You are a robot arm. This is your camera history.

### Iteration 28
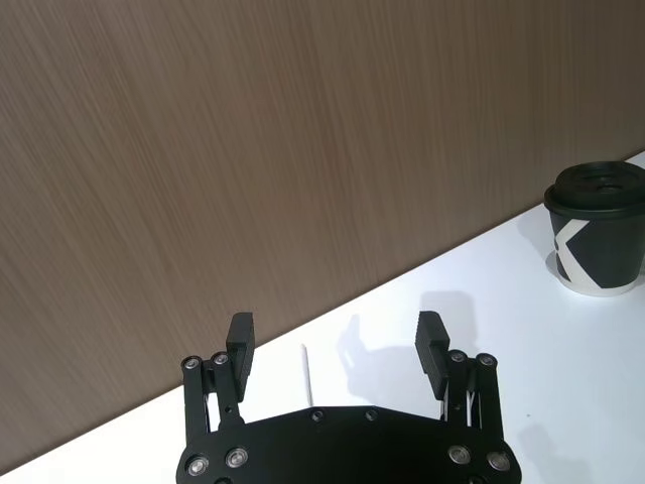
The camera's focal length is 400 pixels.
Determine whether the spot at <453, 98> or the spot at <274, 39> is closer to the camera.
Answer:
the spot at <274, 39>
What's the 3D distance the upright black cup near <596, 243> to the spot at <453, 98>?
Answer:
21.9 cm

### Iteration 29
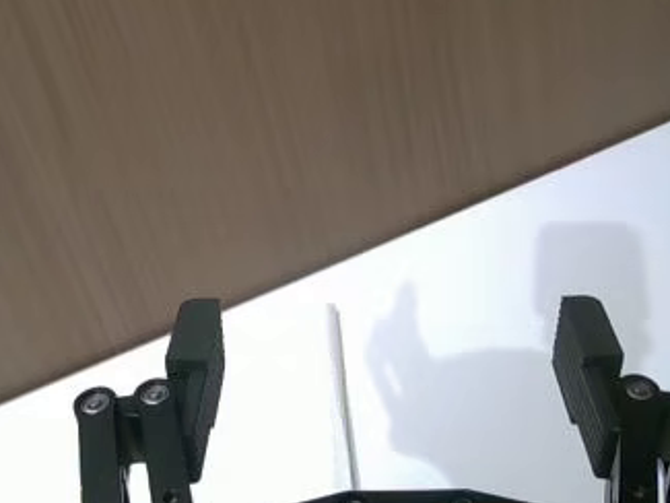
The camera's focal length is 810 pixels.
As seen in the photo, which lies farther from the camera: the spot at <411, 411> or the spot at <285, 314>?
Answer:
the spot at <285, 314>
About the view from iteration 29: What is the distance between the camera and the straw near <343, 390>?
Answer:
37.9 cm
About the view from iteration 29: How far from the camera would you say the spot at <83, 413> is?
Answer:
15.9 cm

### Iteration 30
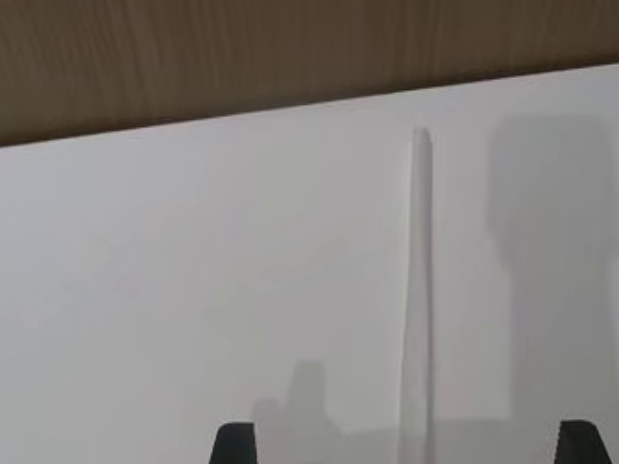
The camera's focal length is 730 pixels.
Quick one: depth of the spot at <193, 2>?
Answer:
29.0 cm
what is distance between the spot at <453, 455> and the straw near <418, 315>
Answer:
5.3 cm
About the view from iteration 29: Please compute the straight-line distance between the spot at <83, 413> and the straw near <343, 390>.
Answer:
22.8 cm
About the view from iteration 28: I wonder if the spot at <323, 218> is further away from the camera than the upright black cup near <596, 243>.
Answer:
yep
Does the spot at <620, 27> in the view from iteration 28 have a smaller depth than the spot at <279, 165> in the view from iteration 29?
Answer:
nope
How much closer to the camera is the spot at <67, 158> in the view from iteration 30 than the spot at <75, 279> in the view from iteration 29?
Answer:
9.5 cm
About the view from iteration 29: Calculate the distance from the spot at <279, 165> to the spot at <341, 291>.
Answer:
7.5 cm
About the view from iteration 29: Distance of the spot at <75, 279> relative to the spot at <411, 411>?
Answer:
17.5 cm
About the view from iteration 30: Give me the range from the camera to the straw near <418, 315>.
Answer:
24.4 cm
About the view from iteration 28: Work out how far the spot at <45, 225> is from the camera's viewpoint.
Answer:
31.9 cm
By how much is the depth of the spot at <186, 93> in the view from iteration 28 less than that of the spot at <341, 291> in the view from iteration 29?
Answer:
10.4 cm
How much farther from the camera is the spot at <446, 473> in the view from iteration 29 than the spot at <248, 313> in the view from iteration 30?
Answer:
8.3 cm
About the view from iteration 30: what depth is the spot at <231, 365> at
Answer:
23.4 cm
